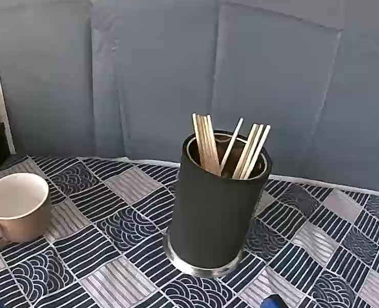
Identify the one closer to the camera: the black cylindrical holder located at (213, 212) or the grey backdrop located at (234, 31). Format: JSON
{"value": "black cylindrical holder"}
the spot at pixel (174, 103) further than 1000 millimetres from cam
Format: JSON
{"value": false}
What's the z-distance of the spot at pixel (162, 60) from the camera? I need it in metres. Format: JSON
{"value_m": 0.495}
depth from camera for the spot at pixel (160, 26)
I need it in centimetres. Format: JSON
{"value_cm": 46.4}
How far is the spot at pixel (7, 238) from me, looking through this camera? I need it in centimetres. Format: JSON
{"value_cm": 37.4}
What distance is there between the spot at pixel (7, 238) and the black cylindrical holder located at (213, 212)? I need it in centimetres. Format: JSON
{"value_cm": 28.6}
